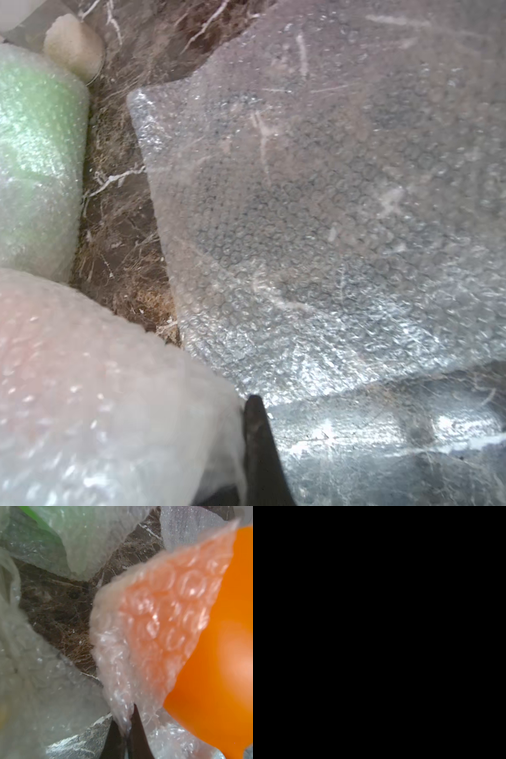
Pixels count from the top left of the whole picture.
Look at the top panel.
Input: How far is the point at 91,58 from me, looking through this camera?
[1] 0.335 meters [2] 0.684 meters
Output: 1
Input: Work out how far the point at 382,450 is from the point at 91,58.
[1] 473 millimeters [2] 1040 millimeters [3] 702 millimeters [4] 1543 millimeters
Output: 1
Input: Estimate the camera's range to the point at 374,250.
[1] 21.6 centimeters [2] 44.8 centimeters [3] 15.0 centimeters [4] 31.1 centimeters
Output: 1
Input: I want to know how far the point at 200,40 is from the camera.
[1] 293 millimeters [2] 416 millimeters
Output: 1
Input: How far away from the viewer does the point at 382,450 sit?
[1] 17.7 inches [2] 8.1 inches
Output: 2
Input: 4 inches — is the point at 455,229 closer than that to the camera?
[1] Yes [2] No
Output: 2
